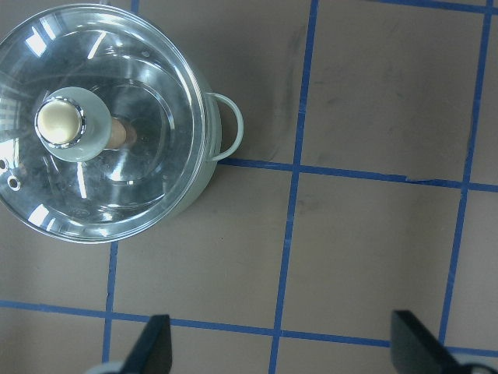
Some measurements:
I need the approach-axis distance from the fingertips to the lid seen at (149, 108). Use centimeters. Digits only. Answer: 30.9
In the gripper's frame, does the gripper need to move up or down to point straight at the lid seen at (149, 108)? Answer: up
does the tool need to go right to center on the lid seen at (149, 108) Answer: No
